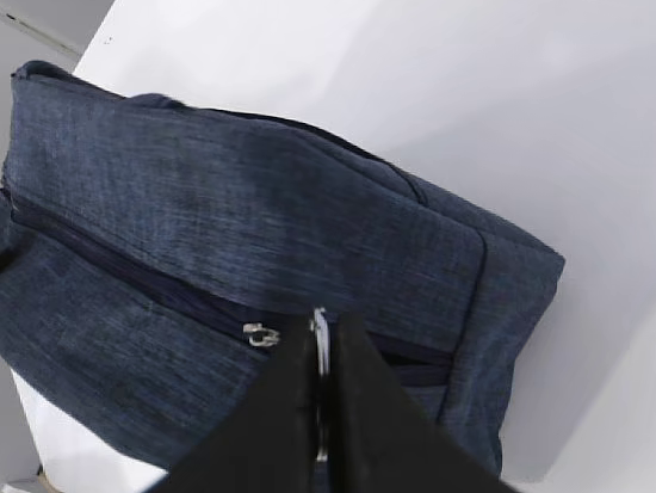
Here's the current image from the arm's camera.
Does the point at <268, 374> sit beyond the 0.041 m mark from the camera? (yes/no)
Yes
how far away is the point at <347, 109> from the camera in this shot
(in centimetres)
About 39.3 cm from the camera.
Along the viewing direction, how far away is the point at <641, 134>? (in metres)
Depth: 0.271 m.
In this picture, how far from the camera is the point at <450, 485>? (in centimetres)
Maybe 6.6 cm.
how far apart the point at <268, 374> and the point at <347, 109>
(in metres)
Approximately 0.321 m.
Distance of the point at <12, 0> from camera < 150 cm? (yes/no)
Yes
